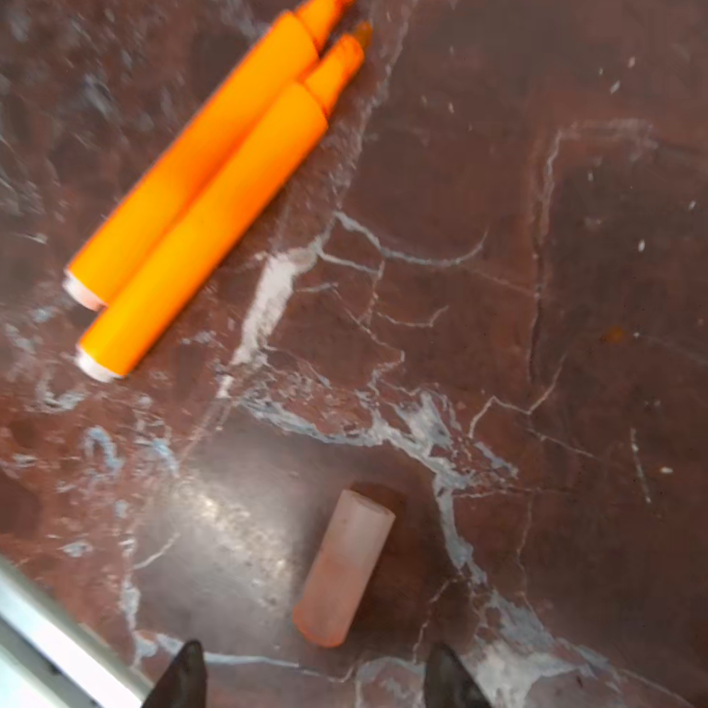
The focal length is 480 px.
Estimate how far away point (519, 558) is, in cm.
13.0
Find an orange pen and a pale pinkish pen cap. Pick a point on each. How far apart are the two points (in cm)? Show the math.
Orange pen: pixel (201, 238), depth ≈ 13.8 cm
Pale pinkish pen cap: pixel (361, 521), depth ≈ 12.7 cm
Gap in the image plane ≈ 8.6 cm
Depth gap = 13.8 - 12.7 = 1.1 cm
Straight-line distance = √(gap in the image plane² + depth gap²) = √(8.6² + 1.1²) = 8.7 cm
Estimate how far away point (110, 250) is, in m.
0.141
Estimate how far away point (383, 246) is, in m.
0.141
